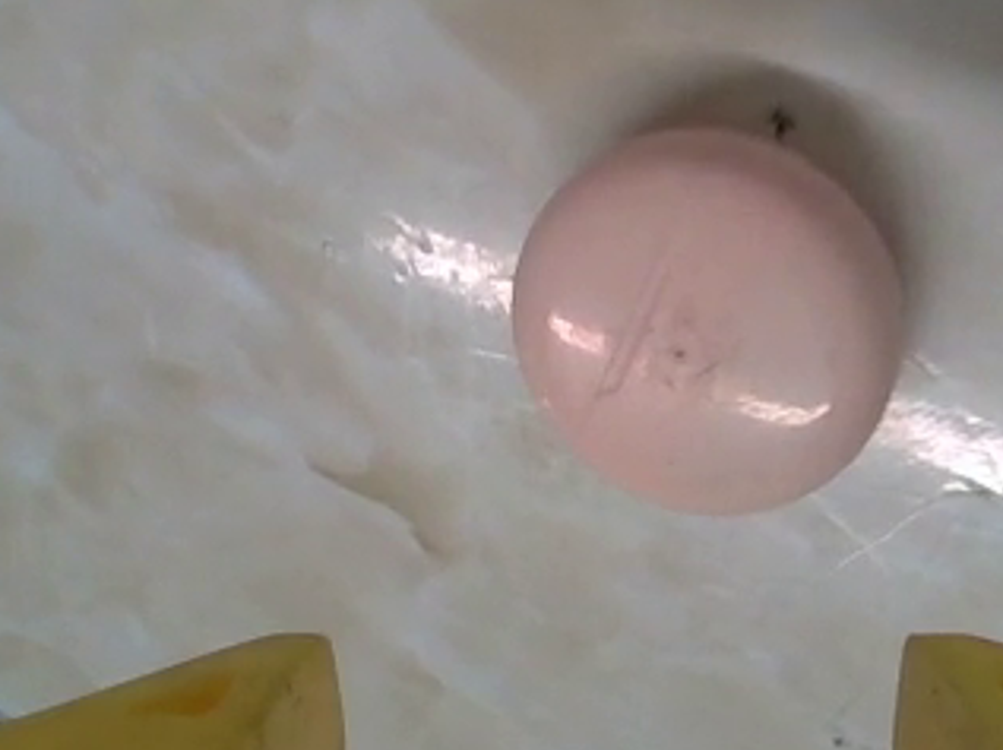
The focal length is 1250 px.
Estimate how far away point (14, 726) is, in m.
0.075
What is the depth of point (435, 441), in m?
0.191
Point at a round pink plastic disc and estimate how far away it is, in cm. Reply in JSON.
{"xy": [707, 318], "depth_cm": 14.7}
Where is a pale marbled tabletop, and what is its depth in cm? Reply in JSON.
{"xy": [14, 23], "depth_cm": 19.9}
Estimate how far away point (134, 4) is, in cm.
18.9
